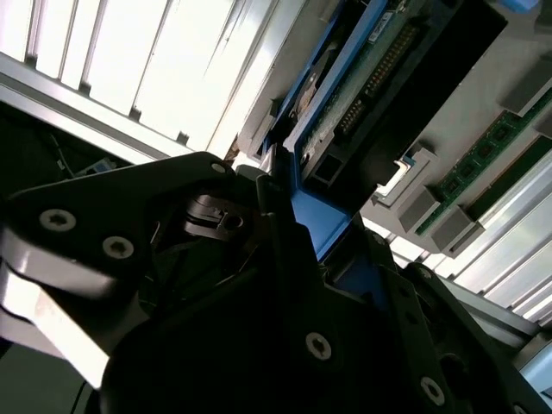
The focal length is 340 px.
| sensor-to-surface at (335, 248) distance (cm) | 13 |
| the surface at (366, 232) distance to camera (cm) | 13 |
| range delta the surface at (97, 15) minus the surface at (378, 138) (cm) | 12 |
| farther from viewpoint the surface at (347, 312) vs the surface at (208, 68) | surface at (208, 68) |
| camera range to the surface at (72, 246) (cm) | 6 |
| the surface at (72, 246) → the surface at (208, 68) length (cm) | 21 |
| the surface at (347, 312) → the surface at (335, 248) length (cm) | 5 |
| the surface at (97, 15) → the surface at (366, 232) length (cm) | 23 |
